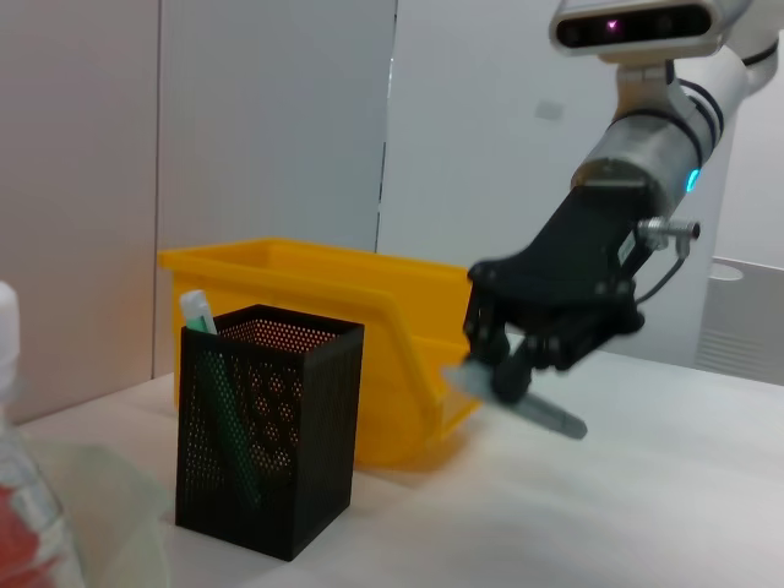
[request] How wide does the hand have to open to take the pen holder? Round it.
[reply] 10 cm
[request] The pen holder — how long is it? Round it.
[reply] 14 cm
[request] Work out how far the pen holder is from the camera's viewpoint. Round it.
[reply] 37 cm
